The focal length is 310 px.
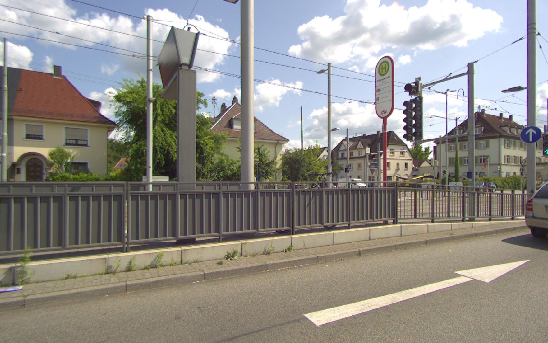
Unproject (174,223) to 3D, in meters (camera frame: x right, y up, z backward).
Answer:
(-1.53, -0.76, -4.71)

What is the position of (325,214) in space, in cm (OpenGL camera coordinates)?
(103, -83, -615)

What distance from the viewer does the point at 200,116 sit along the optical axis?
27481 mm

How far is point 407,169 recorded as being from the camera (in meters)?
74.3

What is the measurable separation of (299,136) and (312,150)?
9.26 metres

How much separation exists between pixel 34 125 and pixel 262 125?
22097mm

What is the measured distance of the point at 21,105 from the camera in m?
25.0

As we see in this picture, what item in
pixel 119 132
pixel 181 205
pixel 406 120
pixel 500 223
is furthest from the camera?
pixel 119 132

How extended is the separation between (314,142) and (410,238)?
35712 millimetres

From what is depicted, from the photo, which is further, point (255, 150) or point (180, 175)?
point (255, 150)

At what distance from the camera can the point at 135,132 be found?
2643 cm

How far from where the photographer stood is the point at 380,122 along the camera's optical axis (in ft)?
23.8

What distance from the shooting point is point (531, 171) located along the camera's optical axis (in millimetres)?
62954

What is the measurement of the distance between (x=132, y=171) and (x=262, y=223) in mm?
21534

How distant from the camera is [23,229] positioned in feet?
12.5

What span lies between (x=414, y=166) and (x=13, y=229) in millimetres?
80986

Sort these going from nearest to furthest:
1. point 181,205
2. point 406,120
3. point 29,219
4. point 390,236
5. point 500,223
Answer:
point 29,219, point 181,205, point 390,236, point 500,223, point 406,120

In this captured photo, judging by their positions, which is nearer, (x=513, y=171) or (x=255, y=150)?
(x=255, y=150)

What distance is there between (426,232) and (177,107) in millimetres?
6167

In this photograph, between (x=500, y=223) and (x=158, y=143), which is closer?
(x=500, y=223)

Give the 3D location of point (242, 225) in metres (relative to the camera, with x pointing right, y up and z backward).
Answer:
(-0.54, -0.89, -5.29)

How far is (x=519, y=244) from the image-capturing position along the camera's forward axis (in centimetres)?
658

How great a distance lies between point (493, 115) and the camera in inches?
2778
